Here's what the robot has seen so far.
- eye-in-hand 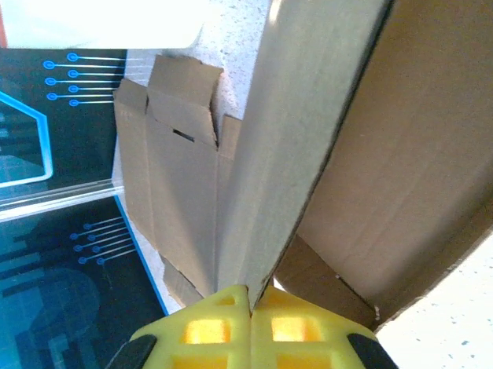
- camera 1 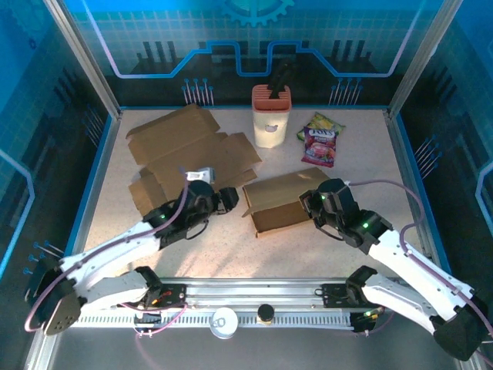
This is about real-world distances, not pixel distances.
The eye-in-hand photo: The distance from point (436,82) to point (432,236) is ten centimetres.
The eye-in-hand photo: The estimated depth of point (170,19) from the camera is thirty-four centimetres.
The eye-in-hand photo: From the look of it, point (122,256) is eighty-three centimetres from the camera.
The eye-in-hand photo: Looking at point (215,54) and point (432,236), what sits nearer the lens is point (432,236).
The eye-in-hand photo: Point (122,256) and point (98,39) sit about sixty-five centimetres from each other.
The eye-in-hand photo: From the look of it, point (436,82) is nineteen centimetres from the camera.
